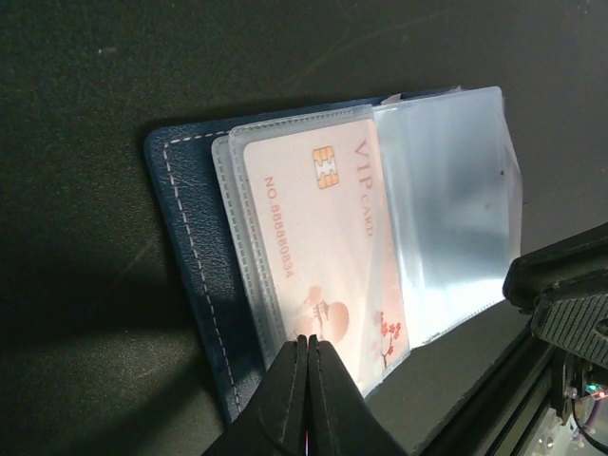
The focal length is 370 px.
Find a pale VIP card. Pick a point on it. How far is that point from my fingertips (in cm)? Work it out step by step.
Where the fingertips would meet: pixel (307, 360), depth ≈ 9.6 cm
Pale VIP card: pixel (315, 180), depth ≈ 10.5 cm
Ahead = object depth - fingertip depth = 10.5 - 9.6 = 0.9 cm
Right of the fingertips ≈ 0.3 cm
Down from the fingertips ≈ -4.7 cm
Straight-line distance = √(ahead² + right² + down²) = √(0.9² + 0.3² + (-4.7)²) = 4.8 cm
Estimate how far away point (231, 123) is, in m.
0.10
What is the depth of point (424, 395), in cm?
17.6
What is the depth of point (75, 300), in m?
0.07
